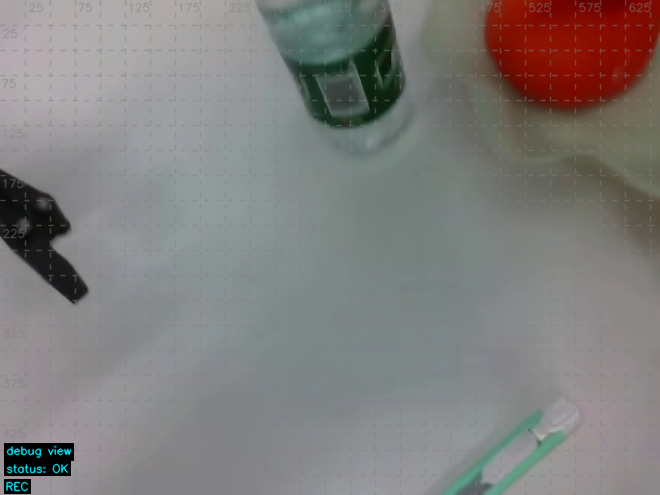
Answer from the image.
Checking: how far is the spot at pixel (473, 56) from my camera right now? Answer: about 0.333 meters
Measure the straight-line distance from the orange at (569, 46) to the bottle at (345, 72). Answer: about 0.112 meters
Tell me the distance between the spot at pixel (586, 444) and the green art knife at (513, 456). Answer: about 0.032 meters
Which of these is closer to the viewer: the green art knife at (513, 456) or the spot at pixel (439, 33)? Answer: the green art knife at (513, 456)
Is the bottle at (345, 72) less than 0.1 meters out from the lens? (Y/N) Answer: N
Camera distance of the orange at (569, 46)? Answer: about 0.312 meters
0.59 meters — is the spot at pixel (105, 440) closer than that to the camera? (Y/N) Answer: Y
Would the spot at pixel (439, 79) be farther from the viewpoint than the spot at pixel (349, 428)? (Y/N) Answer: Y
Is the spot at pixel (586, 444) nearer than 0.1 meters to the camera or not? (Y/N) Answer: N
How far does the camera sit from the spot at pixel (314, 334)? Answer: about 0.330 meters
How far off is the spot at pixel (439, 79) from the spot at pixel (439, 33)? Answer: about 0.053 meters
